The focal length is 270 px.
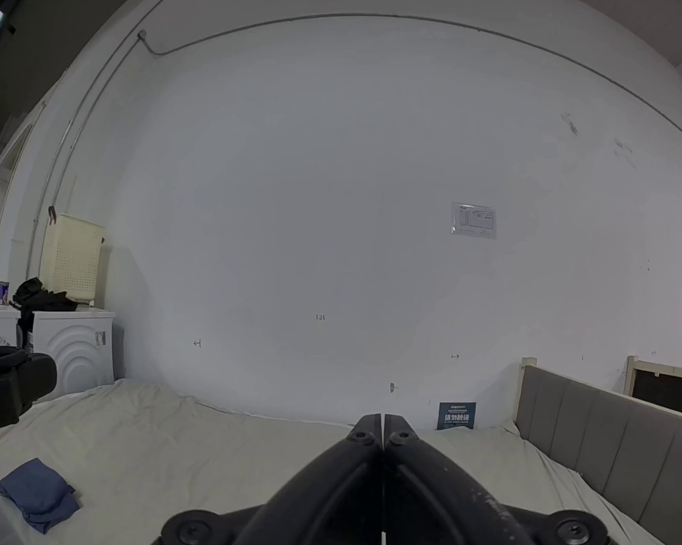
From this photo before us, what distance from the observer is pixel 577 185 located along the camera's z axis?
3.703 feet

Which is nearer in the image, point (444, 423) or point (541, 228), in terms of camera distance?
point (444, 423)

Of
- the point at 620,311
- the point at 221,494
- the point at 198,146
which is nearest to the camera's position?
the point at 221,494

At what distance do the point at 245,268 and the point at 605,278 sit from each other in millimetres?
1923

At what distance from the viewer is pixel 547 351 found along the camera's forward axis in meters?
1.031

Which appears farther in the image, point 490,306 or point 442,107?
point 442,107

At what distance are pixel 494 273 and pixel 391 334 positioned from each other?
0.558 meters

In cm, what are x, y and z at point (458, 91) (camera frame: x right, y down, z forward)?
(63.4, -109.7, 130.1)

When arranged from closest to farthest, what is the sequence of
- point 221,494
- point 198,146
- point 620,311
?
1. point 221,494
2. point 620,311
3. point 198,146

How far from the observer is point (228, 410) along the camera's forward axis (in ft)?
3.540

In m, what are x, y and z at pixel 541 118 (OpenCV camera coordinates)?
(1.177, -1.009, 1.216)

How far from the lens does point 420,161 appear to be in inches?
49.59

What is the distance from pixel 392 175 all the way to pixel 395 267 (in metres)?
0.457

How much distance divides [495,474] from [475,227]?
3.417 feet

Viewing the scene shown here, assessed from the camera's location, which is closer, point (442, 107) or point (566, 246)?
point (566, 246)

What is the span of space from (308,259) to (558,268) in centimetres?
124.5

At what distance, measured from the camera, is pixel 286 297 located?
1.243m

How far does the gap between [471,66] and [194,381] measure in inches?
96.85

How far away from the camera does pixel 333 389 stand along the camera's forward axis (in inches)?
45.26

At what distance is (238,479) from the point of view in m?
0.581

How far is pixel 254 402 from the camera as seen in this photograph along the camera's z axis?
1186 mm

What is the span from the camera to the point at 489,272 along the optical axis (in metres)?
1.136

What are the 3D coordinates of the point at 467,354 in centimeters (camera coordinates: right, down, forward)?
(56.1, 36.6, 109.3)
